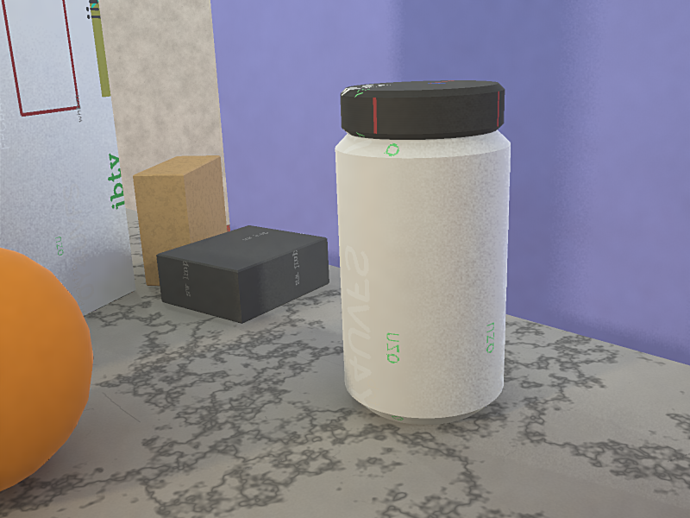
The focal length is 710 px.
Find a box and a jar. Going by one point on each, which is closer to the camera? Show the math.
Box: pixel (178, 206), depth ≈ 39.3 cm
Jar: pixel (423, 247), depth ≈ 22.5 cm
Comparison: 22.5 < 39.3
Answer: jar
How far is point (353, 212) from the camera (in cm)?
23.5
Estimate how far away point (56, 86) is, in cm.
33.7
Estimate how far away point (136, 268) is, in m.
0.445
